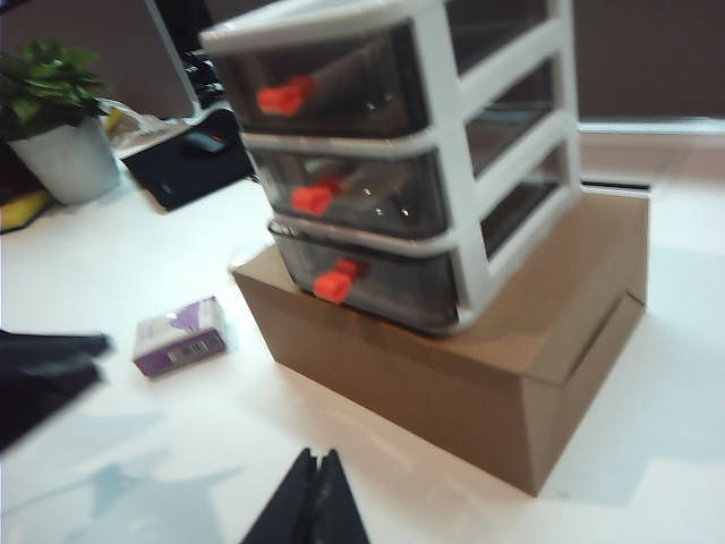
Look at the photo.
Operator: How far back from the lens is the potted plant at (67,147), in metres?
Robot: 0.882 metres
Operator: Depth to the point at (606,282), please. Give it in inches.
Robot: 11.8 inches
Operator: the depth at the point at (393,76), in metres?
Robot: 0.206 metres
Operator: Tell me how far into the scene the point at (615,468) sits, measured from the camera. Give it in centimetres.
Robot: 28.3 centimetres
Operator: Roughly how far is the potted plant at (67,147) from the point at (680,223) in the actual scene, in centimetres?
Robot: 91.1 centimetres
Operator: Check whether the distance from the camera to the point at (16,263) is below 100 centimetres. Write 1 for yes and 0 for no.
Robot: 1
